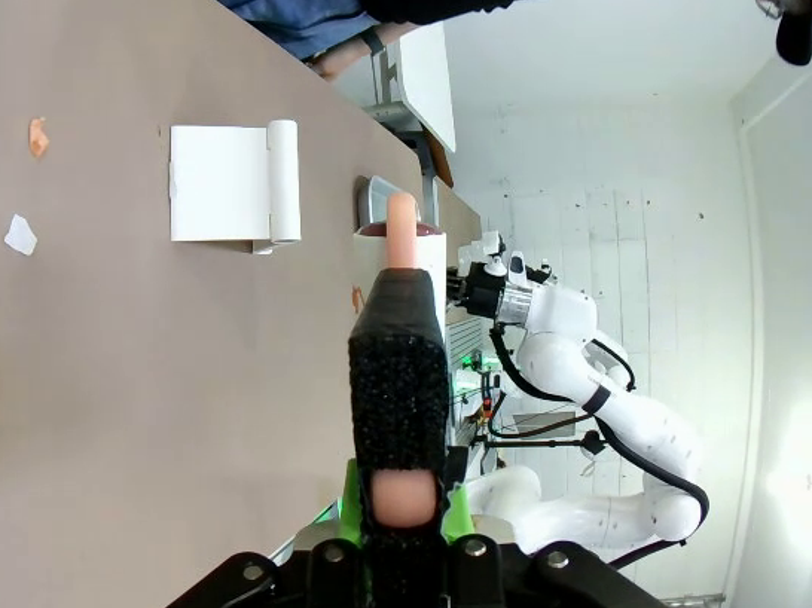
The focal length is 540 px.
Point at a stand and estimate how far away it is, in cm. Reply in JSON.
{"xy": [222, 183], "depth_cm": 44.8}
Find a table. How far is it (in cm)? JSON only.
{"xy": [63, 394], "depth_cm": 32.4}
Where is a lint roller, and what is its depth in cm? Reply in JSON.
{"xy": [402, 382], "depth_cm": 9.1}
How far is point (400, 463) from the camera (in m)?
0.096
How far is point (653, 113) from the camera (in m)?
3.375
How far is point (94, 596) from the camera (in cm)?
32.2
